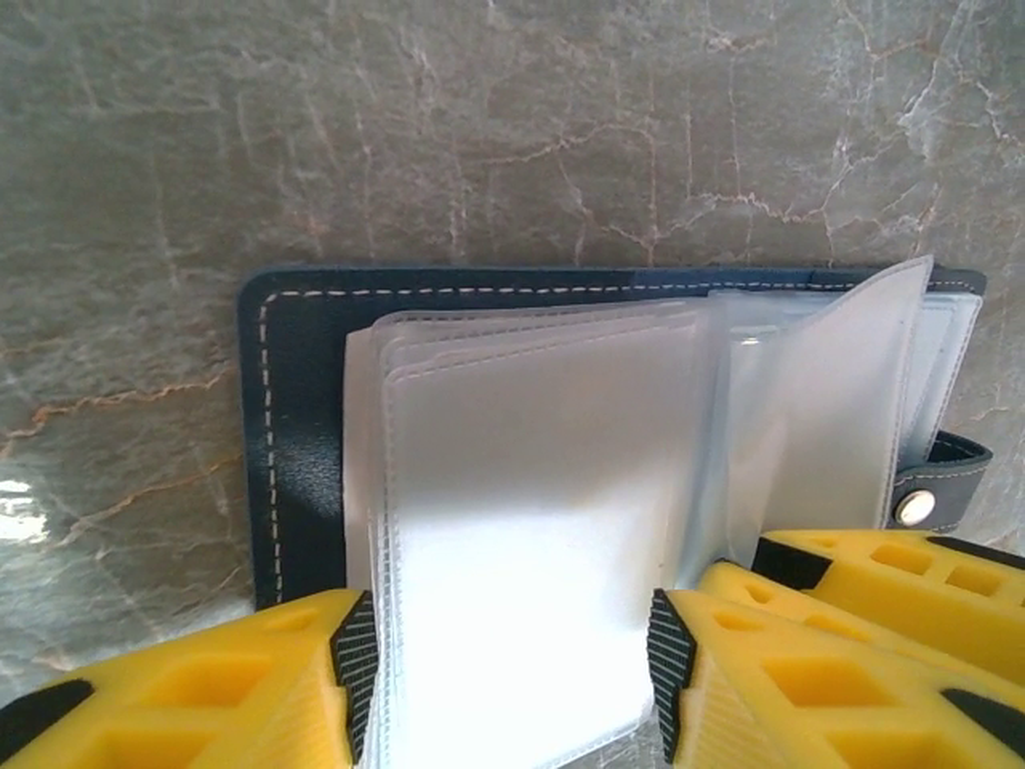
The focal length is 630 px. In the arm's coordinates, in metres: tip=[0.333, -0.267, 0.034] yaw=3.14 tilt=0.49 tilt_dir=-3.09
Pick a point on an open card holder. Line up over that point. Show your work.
Open card holder: pixel (297, 417)
Going straight down, the gripper lands at: (473, 563)
Gap right in the picture ≈ -0.023 m
Gap up in the picture ≈ 0.031 m
Picture right, in the arm's axes = (cos(yaw), sin(yaw)) = (cos(3.14), sin(3.14)) = (-1.000, 0.002)
Picture up, in the arm's axes = (-sin(yaw), cos(yaw)) = (-0.002, -1.000)
Move = gap right × picture right + gap up × picture up = -0.023 × (-1.000, 0.002) + 0.031 × (-0.002, -1.000) = (0.023, -0.031) m
Target = tip + move = (0.333, -0.267) + (0.023, -0.031) = (0.356, -0.298) m
Distance to move = √(0.023² + (-0.031)²) = 0.039 m
Already lined up (within 0.02 m)? 0.039 ≥ 0.02, so no
